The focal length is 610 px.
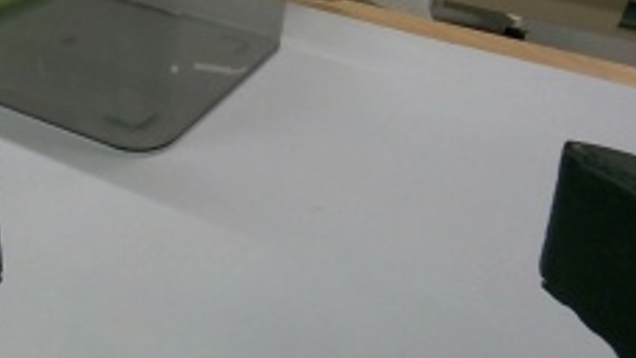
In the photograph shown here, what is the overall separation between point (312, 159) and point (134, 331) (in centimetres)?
12.6

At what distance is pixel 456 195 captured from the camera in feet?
0.928

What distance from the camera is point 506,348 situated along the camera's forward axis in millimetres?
215

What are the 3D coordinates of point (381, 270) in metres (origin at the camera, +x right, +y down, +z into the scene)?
(0.022, 0.033, 0.235)

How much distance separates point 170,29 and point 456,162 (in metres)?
0.151

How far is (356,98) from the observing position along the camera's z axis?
1.131ft

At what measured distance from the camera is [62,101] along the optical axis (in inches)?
10.35

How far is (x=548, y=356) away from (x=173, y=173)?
15.6cm

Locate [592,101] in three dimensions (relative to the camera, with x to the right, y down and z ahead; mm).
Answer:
(158, -47, 382)

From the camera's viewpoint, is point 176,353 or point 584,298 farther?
point 176,353

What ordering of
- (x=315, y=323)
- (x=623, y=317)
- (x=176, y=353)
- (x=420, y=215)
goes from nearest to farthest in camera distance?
(x=623, y=317) → (x=176, y=353) → (x=315, y=323) → (x=420, y=215)

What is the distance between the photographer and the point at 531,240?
0.871ft

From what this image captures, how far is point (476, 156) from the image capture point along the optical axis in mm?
312

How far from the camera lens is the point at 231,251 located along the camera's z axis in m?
0.230

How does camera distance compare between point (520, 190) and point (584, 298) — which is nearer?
point (584, 298)

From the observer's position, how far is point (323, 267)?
0.231 m

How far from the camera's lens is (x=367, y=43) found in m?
0.411

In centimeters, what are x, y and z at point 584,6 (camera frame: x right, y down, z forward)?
(56.3, -37.4, 137.7)

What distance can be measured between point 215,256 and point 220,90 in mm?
115

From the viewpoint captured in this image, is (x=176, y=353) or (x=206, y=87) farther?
(x=206, y=87)

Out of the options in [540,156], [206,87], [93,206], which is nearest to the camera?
[93,206]

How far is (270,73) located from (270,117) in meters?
0.052
